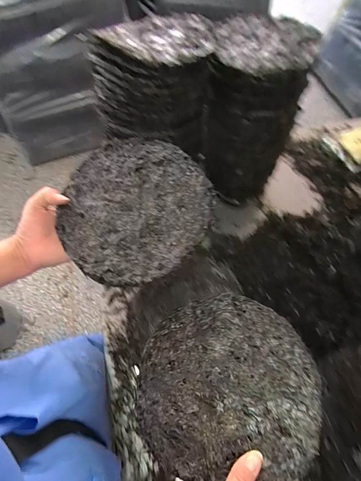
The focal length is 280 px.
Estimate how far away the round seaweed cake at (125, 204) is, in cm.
35.7
